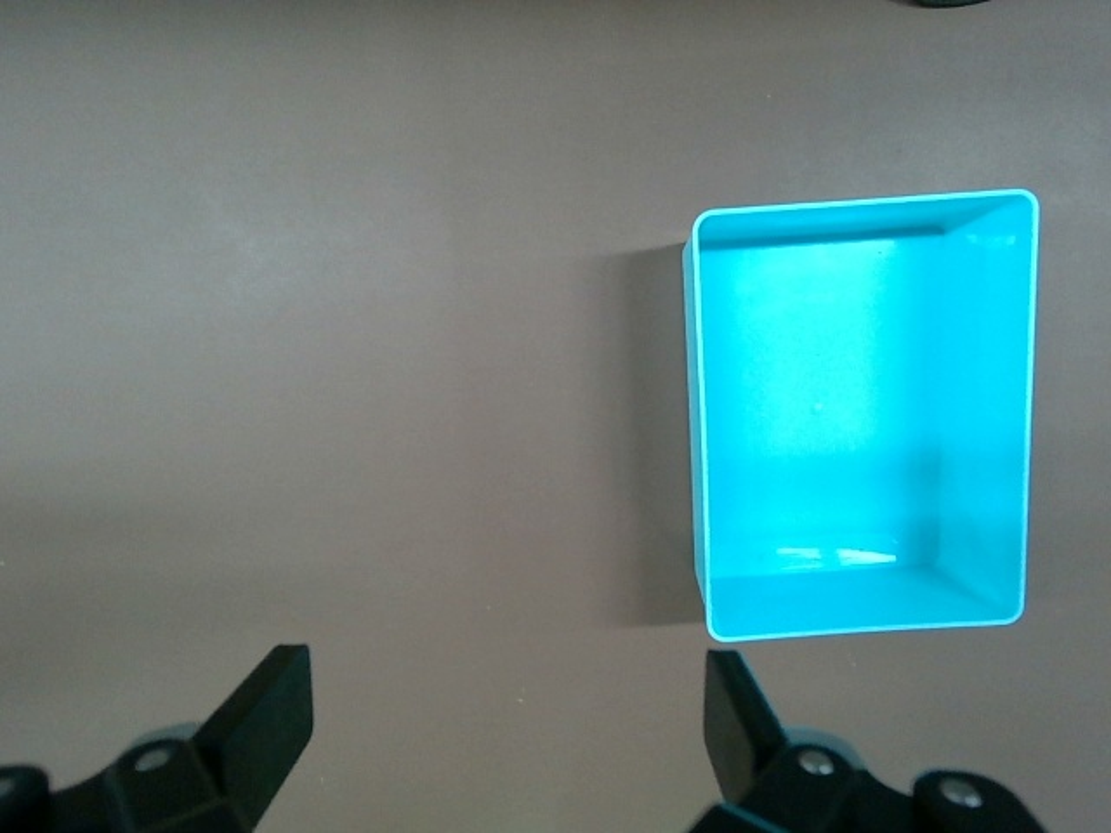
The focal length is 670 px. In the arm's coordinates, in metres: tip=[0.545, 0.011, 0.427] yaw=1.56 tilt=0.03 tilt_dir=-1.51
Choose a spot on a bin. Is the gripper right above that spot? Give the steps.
Bin: pixel (695, 417)
Going straight down, the gripper lands at: (557, 429)
Error right in the image: about 0.113 m
Error up in the image: about 0.013 m
Image right, in the arm's axes = (cos(yaw), sin(yaw)) = (cos(1.56), sin(1.56)) = (0.011, 1.000)
Image up, in the arm's axes = (-sin(yaw), cos(yaw)) = (-1.000, 0.011)
Move = error right * image right + error up * image up = 0.113 * (0.011, 1.000) + 0.013 * (-1.000, 0.011) = (-0.012, 0.113) m
Goal = tip + move = (0.545, 0.011) + (-0.012, 0.113) = (0.533, 0.124) m
Distance to move = sqrt((-0.012)^2 + 0.113^2) = 0.114 m
Lined up (within 0.02 m)? 0.114 >= 0.02, so no
